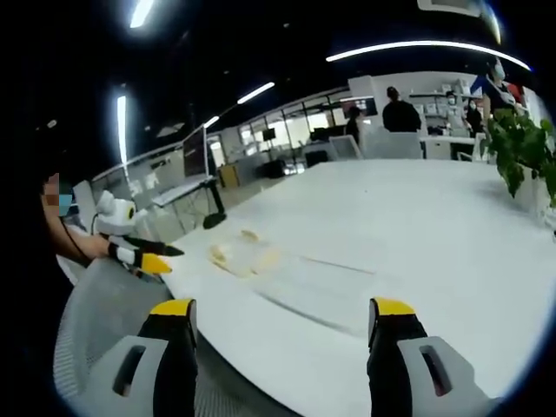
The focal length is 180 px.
What depth does the camera see pixel <231, 213> at? Report lengths in inches. 27.7 in
Which one's further back, the container near <248, 256> or pixel <372, 338>? the container near <248, 256>
For this image, determine the depth of pixel <278, 105>. Report lengths in inches. 185.8 in
